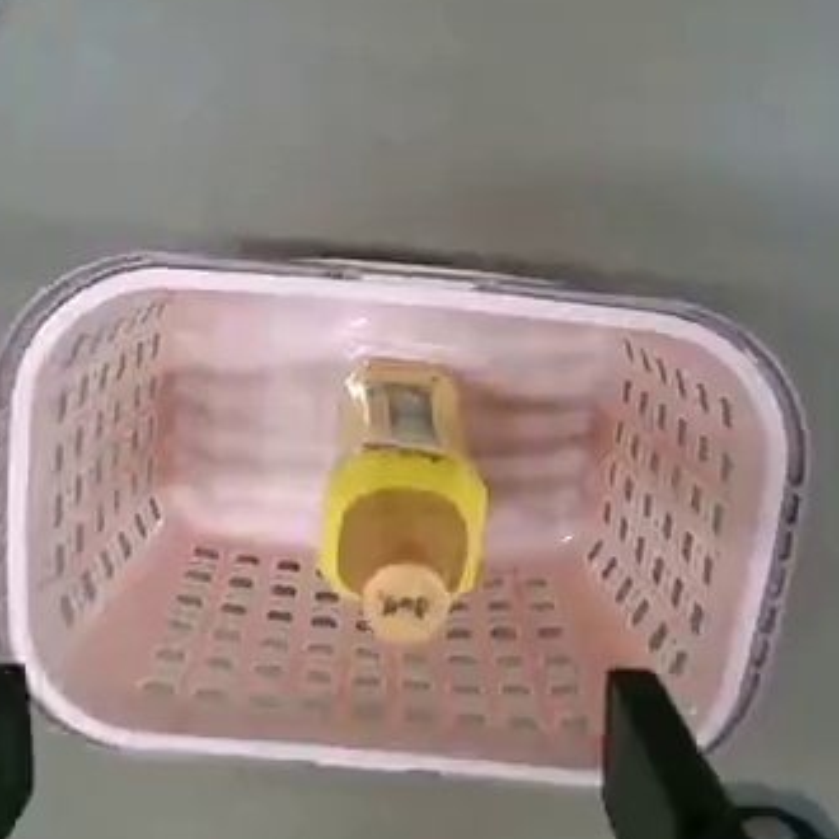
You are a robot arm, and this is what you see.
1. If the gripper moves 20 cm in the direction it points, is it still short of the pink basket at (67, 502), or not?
Yes.
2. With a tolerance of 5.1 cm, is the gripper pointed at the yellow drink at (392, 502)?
Yes.
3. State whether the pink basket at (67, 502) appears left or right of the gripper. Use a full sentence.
Measured against the claw, the pink basket at (67, 502) lies left.
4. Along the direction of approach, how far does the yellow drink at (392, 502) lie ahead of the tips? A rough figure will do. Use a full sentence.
Measured along the approach axis, the fingertips are short of the yellow drink at (392, 502) by 0.19 m.
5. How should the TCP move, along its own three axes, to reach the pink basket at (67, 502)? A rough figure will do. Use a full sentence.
The TCP reaches the pink basket at (67, 502) after a tool-frame translation of 0.12 m to the left, 0.04 m down and 0.25 m forward.
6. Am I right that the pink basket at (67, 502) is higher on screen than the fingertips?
Yes.
